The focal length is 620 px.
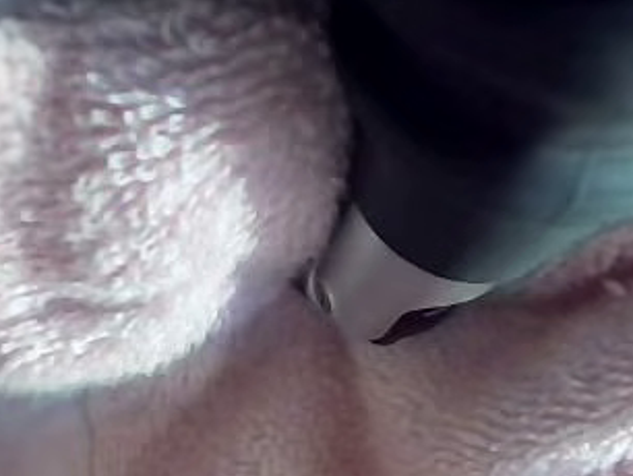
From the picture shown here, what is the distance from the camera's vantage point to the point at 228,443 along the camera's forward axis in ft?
0.336

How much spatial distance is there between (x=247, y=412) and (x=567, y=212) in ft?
0.188

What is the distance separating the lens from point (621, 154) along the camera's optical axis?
69 mm

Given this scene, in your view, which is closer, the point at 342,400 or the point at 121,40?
the point at 121,40

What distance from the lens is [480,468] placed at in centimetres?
8.1

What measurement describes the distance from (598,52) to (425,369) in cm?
4.9

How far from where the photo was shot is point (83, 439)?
10.8 cm

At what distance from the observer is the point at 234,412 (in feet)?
0.330

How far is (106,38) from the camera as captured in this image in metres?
0.073

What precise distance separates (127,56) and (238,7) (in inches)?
0.61

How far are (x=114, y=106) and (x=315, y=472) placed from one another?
0.061 metres

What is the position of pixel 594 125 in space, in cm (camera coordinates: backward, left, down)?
(-6.4, -2.9, -1.2)

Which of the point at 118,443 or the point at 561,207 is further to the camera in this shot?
the point at 118,443

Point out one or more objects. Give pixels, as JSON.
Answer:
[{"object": "towel", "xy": [56, 218]}]

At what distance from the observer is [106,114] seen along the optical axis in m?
0.074

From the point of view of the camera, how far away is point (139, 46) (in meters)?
0.074

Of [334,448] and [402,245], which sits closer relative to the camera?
[402,245]

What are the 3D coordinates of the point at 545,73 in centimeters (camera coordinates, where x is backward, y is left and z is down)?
(-6.1, -2.3, -1.6)
